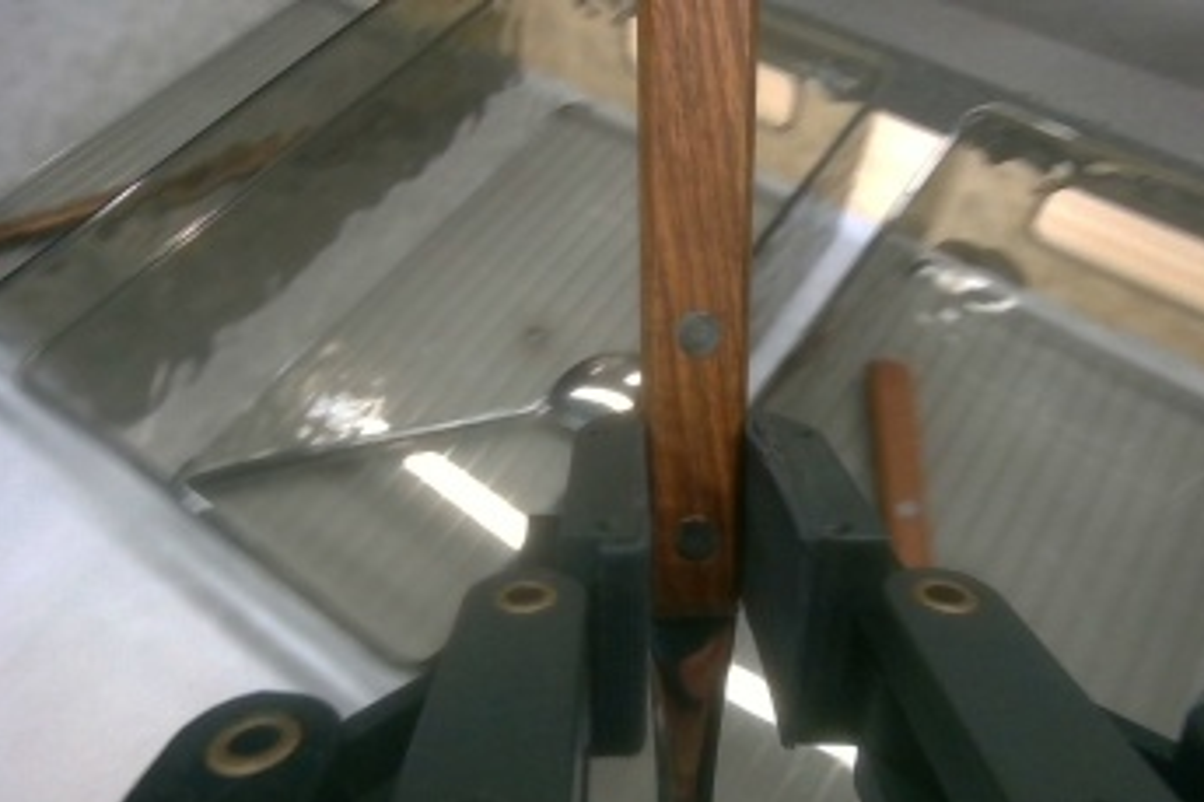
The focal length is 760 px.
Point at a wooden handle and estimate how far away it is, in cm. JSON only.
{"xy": [698, 260], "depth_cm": 8.5}
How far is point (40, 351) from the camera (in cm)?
21.3
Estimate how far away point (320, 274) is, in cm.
29.1
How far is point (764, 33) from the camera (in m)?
0.293
